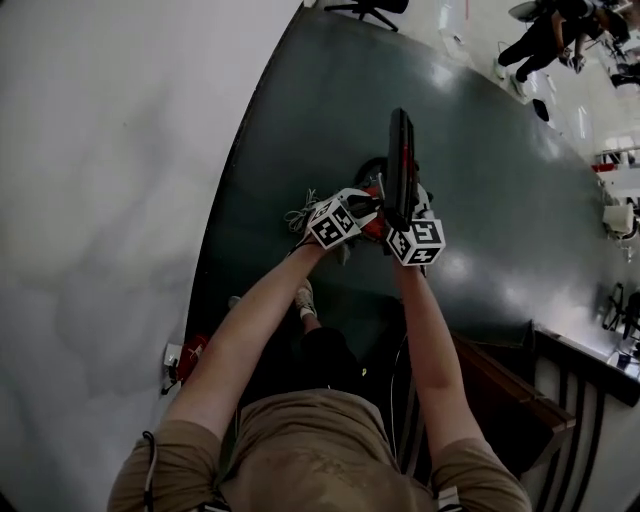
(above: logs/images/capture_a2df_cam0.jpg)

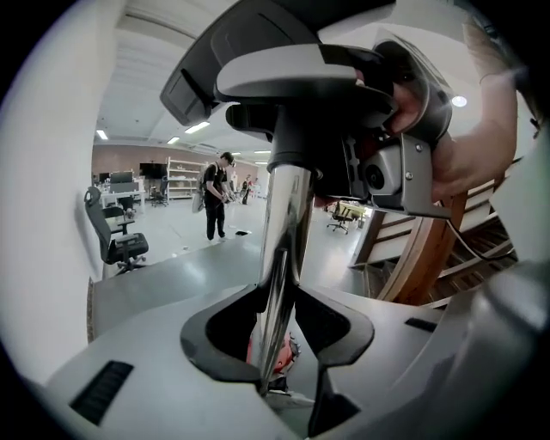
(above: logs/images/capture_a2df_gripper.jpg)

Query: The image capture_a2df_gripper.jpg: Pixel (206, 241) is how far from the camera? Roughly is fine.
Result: about 2.4 m
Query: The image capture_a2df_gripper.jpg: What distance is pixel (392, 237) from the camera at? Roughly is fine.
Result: about 1.4 m
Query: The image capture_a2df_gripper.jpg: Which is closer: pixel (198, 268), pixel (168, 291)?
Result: pixel (168, 291)
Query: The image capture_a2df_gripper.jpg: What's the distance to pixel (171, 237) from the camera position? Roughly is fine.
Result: about 2.3 m
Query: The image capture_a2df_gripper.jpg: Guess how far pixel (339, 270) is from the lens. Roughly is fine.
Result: about 1.8 m
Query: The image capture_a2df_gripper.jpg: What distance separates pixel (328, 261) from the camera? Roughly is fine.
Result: about 2.0 m
